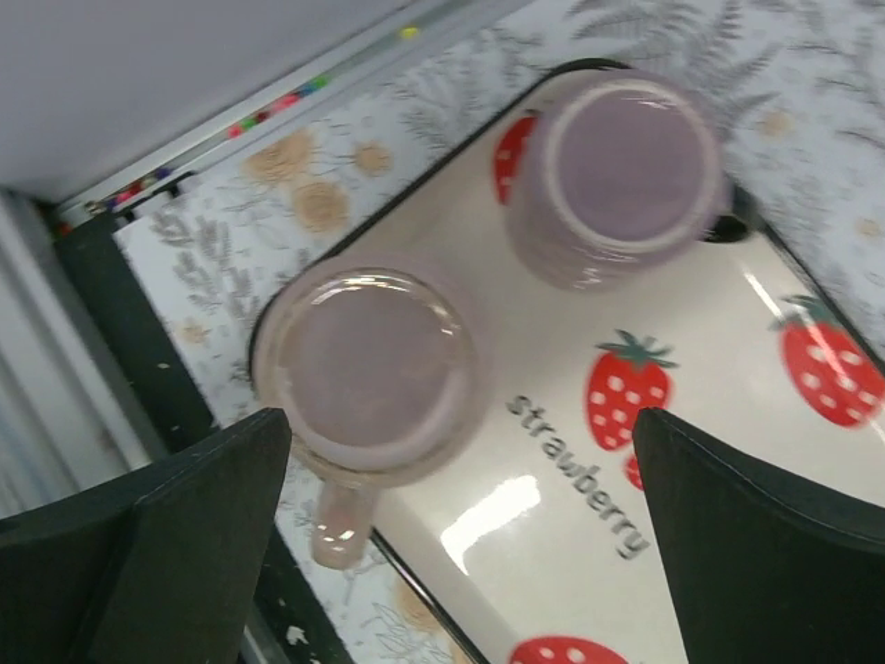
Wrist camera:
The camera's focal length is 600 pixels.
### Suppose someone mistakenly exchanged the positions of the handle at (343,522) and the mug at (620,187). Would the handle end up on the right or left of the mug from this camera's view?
right

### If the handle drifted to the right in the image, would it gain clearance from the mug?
no

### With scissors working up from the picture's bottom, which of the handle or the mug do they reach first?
the handle

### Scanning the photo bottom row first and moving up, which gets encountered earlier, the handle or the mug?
the handle

